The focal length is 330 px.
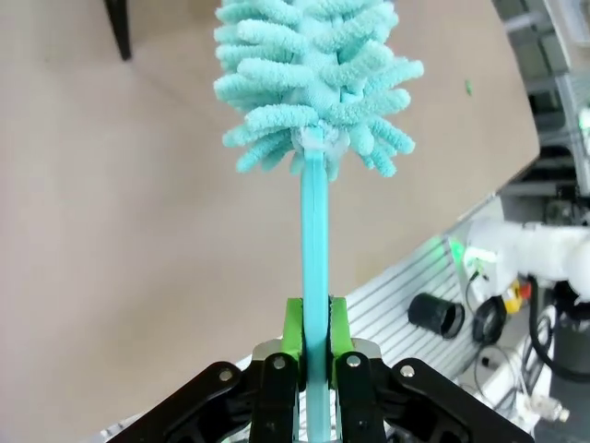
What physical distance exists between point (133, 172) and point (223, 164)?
0.10 meters

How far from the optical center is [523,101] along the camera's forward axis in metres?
0.62

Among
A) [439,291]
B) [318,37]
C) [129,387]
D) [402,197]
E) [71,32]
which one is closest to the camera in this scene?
[318,37]

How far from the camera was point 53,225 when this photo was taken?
29.8 centimetres

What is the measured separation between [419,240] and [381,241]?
0.08 m

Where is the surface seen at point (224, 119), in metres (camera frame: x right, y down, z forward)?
(-0.082, -0.124, 0.367)

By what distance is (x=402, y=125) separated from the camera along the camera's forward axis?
0.47 m

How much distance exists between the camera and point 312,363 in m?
0.12

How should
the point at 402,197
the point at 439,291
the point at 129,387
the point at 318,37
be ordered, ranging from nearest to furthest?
the point at 318,37 → the point at 129,387 → the point at 402,197 → the point at 439,291

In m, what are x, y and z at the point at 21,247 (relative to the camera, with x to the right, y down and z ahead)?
(-0.304, 0.023, 0.282)

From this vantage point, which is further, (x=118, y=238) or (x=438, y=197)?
(x=438, y=197)

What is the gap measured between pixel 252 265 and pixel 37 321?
27.4 cm

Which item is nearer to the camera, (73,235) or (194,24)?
(73,235)

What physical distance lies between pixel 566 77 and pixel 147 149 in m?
1.75

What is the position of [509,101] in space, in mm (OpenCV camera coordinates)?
(468, -273, 593)

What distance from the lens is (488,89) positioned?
0.56 meters

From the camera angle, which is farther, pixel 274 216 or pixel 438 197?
pixel 438 197

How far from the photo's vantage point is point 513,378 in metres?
0.76

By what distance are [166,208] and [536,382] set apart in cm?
112.7

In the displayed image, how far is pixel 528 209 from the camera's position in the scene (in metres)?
1.89

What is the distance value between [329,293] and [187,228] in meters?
0.20

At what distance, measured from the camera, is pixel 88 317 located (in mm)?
320

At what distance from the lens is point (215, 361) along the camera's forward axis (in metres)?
0.38
